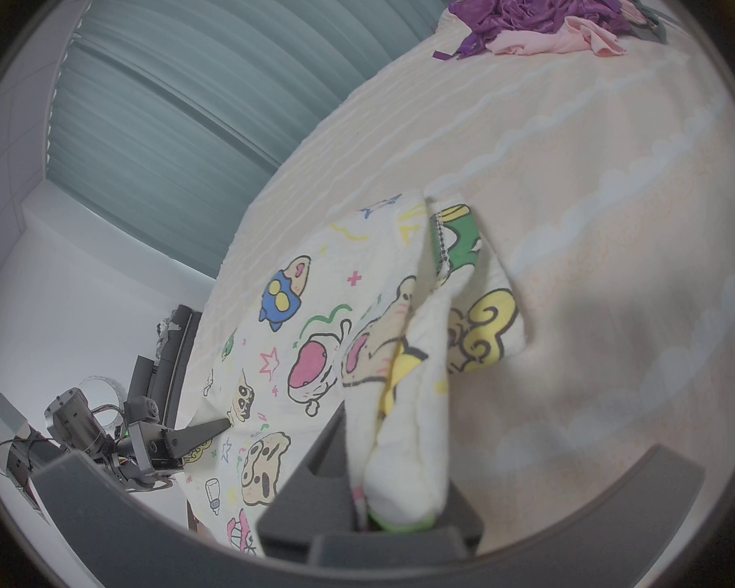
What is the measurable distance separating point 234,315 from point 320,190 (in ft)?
0.886

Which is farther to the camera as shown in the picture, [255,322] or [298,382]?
[255,322]

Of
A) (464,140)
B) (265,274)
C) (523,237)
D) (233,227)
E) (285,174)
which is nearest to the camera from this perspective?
(523,237)

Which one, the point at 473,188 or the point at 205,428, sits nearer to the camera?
the point at 473,188

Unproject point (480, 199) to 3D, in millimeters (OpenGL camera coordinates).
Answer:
(66, 54, -107)

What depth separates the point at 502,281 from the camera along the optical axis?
0.226 ft

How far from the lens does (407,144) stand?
0.618ft

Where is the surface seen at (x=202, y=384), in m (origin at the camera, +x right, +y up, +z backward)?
(-0.349, -0.195, -0.352)

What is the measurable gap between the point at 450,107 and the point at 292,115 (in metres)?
1.360

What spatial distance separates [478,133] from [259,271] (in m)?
0.358

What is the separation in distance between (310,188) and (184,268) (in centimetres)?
239.1

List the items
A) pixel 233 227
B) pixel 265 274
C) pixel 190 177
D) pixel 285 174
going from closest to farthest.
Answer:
pixel 265 274 < pixel 285 174 < pixel 190 177 < pixel 233 227

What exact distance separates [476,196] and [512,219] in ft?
0.092

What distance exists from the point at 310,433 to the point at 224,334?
35.3 cm

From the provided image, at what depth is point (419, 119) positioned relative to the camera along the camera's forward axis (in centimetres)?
19.8

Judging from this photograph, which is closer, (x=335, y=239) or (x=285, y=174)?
(x=335, y=239)

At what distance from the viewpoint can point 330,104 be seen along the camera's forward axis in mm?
990

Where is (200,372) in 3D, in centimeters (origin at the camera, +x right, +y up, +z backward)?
(-39.0, -18.8, -39.4)

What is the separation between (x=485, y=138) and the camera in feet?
0.394

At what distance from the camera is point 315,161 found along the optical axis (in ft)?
1.461

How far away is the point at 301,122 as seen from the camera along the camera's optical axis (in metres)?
1.055

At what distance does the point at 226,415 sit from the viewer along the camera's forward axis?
168 mm

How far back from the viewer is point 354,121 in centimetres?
39.7
